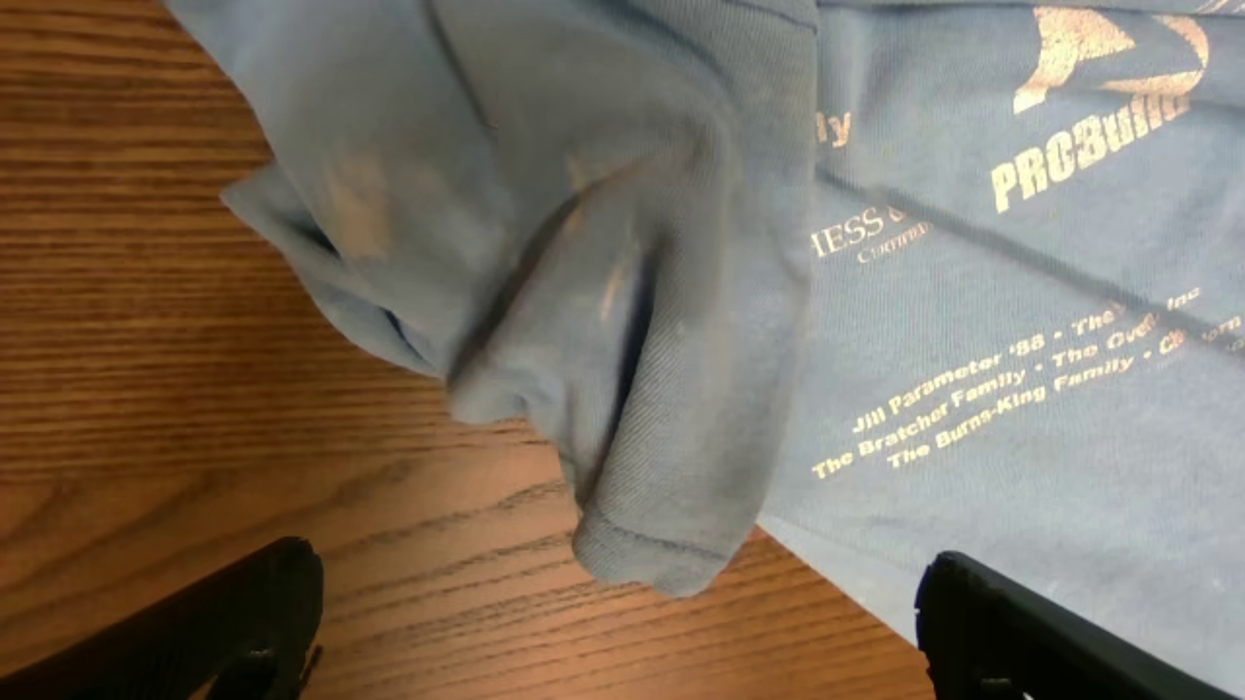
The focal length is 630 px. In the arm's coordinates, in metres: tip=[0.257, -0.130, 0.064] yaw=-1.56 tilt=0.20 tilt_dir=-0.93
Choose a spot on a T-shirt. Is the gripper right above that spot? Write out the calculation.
T-shirt: at (814, 244)
Going straight down, the gripper lands at: (591, 456)
Error right in the image: about 0.056 m
Error up in the image: about 0.037 m
Image right, in the arm's axes = (cos(yaw), sin(yaw)) = (cos(-1.56), sin(-1.56)) = (0.011, -1.000)
Image up, in the arm's axes = (-sin(yaw), cos(yaw)) = (1.000, 0.011)
Move = error right * image right + error up * image up = 0.056 * (0.011, -1.000) + 0.037 * (1.000, 0.011) = (0.038, -0.056) m
Goal = tip + move = (0.257, -0.130) + (0.038, -0.056) = (0.295, -0.186) m
Distance to move = sqrt(0.038^2 + (-0.056)^2) = 0.068 m
Lined up (within 0.02 m)? 0.068 >= 0.02, so no
